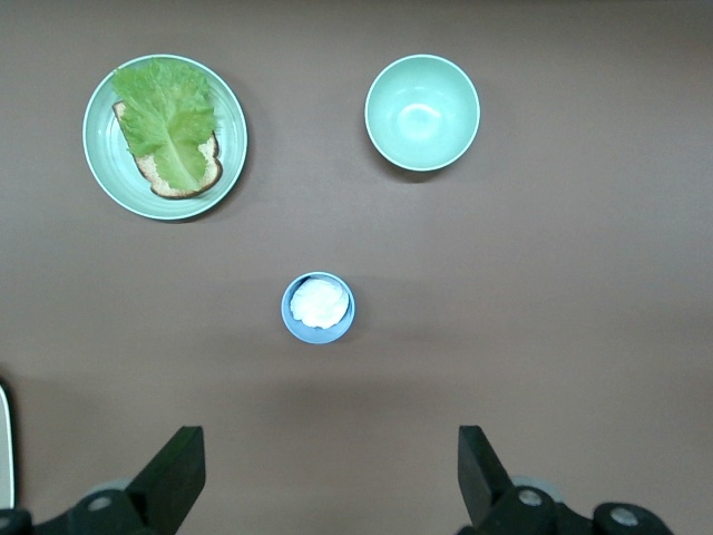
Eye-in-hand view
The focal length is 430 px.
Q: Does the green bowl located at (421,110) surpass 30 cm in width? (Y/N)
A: N
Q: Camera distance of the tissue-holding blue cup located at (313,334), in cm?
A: about 54.4 cm
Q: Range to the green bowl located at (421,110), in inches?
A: about 21.3 in
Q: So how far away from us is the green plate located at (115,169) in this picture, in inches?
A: about 21.2 in
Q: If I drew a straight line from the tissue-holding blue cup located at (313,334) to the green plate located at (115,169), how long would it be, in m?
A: about 0.324 m
